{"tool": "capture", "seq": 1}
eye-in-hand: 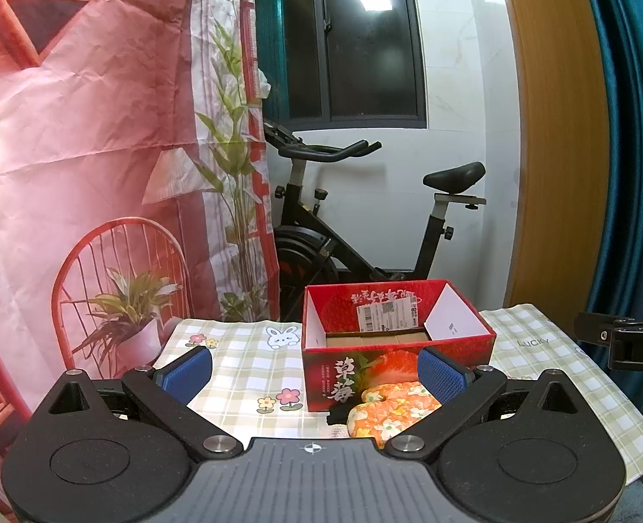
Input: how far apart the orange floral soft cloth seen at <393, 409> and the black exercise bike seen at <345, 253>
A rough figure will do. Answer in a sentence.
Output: Going straight from the orange floral soft cloth seen at <393, 409> to the black exercise bike seen at <345, 253> covers 39 in.
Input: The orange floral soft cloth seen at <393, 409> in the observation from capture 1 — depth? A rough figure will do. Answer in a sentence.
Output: The image puts the orange floral soft cloth seen at <393, 409> in the observation from capture 1 at a depth of 15 in.
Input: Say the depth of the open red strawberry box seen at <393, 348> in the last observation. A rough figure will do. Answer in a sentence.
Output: The image puts the open red strawberry box seen at <393, 348> in the last observation at a depth of 17 in.
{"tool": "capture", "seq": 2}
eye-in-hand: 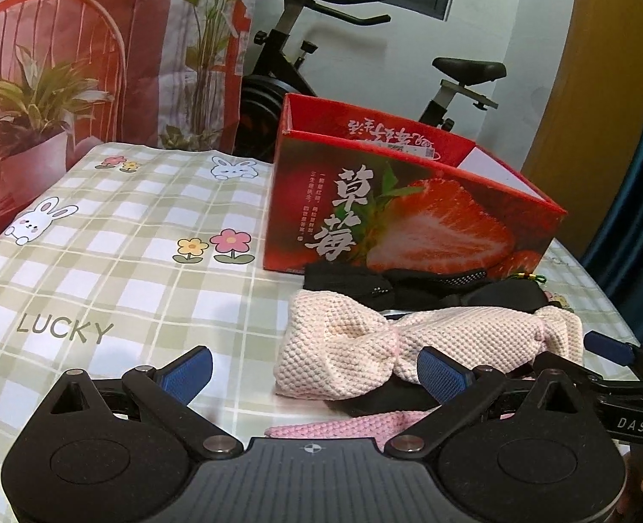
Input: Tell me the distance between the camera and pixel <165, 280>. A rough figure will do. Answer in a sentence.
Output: The distance from the camera to pixel <165, 280> comes out to 10 in.
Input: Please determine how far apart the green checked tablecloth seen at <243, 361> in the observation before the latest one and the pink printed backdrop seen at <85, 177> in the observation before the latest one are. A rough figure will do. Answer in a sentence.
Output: As the crow flies, the green checked tablecloth seen at <243, 361> in the observation before the latest one to the pink printed backdrop seen at <85, 177> in the observation before the latest one is 19 in.
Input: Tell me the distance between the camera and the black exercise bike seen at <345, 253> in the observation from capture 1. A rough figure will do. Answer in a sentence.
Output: The black exercise bike seen at <345, 253> in the observation from capture 1 sits 52 in from the camera.
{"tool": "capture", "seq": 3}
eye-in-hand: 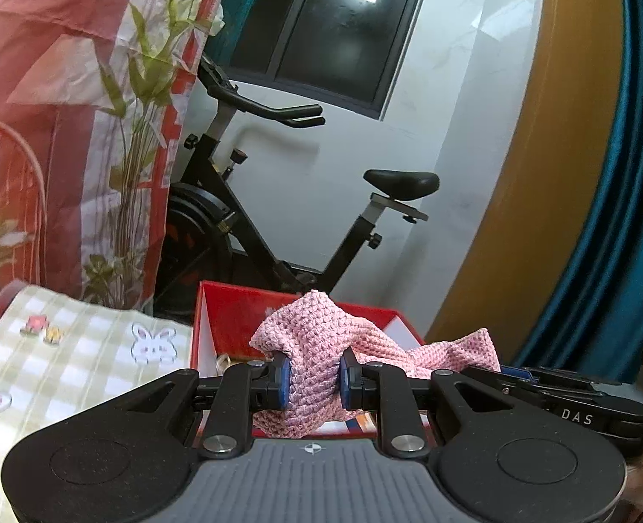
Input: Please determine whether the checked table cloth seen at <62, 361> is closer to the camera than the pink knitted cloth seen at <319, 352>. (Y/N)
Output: N
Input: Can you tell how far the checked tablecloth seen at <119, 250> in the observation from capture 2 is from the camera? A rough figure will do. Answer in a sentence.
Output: Measured from the camera, the checked tablecloth seen at <119, 250> in the observation from capture 2 is 10 in away.
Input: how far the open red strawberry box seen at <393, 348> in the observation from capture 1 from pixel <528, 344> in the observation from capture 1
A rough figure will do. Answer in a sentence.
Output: The direct distance between the open red strawberry box seen at <393, 348> in the observation from capture 1 and pixel <528, 344> in the observation from capture 1 works out to 16 in.
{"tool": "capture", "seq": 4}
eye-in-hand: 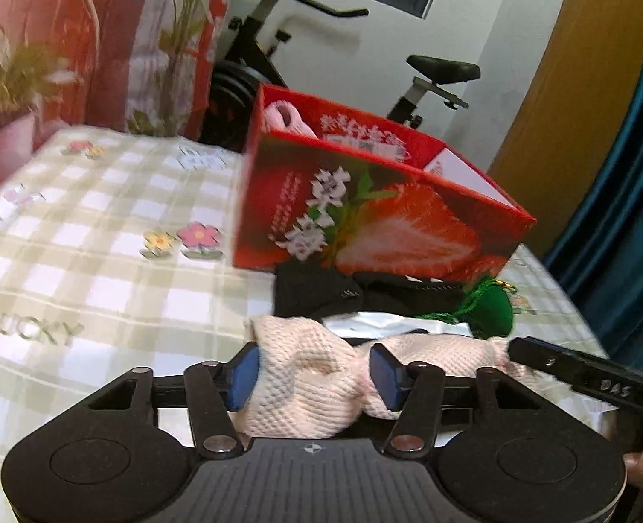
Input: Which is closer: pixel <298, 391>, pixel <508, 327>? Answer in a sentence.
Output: Checking pixel <298, 391> against pixel <508, 327>, the one with less depth is pixel <298, 391>.
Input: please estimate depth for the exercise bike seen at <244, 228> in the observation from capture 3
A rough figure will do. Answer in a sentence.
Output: The z-distance from the camera to the exercise bike seen at <244, 228> in the observation from capture 3 is 42 in.
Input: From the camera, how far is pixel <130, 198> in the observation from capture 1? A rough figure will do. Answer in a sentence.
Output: In camera coordinates, pixel <130, 198> in the observation from capture 1 has a depth of 23 in.
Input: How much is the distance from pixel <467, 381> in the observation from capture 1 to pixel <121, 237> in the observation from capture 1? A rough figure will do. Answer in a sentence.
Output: From pixel <467, 381> in the observation from capture 1 to pixel <121, 237> in the observation from capture 1 it is 26 in.
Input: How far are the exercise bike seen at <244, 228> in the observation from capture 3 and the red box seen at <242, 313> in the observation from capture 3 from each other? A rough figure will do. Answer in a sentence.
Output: The red box seen at <242, 313> in the observation from capture 3 lies at a distance from the exercise bike seen at <244, 228> in the observation from capture 3 of about 27 in.
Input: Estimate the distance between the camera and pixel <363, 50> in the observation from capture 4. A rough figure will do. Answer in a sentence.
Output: Pixel <363, 50> in the observation from capture 4 lies at roughly 42 in from the camera.
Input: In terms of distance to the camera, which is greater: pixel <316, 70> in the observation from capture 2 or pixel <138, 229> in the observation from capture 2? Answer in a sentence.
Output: Out of pixel <316, 70> in the observation from capture 2 and pixel <138, 229> in the observation from capture 2, the one further from the camera is pixel <316, 70> in the observation from capture 2.
